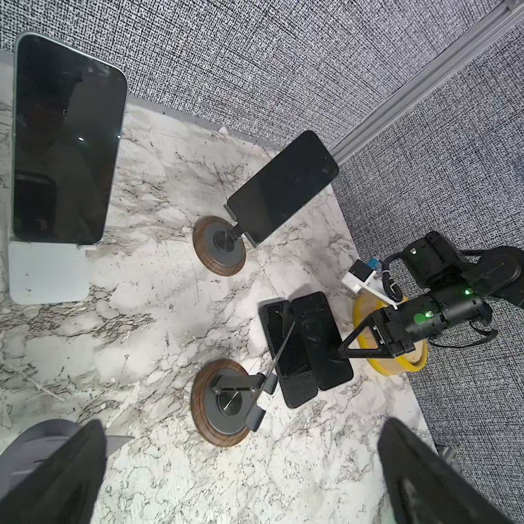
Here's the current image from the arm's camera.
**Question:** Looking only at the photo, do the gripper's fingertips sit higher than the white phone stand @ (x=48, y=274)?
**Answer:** No.

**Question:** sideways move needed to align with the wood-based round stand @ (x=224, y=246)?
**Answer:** 0.020 meters to the left.

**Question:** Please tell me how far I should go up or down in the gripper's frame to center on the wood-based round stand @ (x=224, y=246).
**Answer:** 0.084 meters down.

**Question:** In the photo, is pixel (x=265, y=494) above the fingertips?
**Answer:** No.

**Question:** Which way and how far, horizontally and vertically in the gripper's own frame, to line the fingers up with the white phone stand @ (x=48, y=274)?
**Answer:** 0.186 meters to the left, then 0.048 meters down.

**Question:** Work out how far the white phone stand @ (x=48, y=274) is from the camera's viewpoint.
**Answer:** 0.285 meters.

